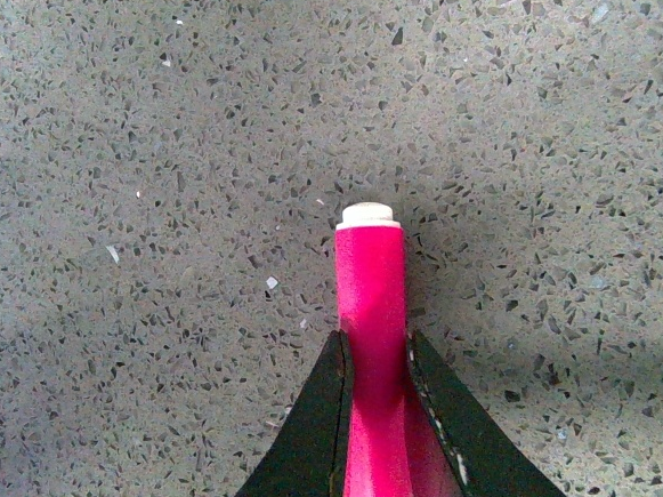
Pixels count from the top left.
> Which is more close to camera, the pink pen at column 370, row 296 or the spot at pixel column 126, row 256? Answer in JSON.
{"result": "pink pen at column 370, row 296"}
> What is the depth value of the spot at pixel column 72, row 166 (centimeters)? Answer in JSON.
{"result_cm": 13.8}
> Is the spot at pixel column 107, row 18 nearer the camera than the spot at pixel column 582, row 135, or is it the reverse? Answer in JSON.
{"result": "spot at pixel column 582, row 135"}
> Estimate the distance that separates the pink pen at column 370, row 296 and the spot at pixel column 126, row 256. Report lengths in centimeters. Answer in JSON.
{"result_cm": 7.8}
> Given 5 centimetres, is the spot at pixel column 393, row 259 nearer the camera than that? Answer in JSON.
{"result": false}
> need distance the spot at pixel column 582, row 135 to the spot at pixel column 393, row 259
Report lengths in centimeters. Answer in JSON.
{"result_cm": 5.2}
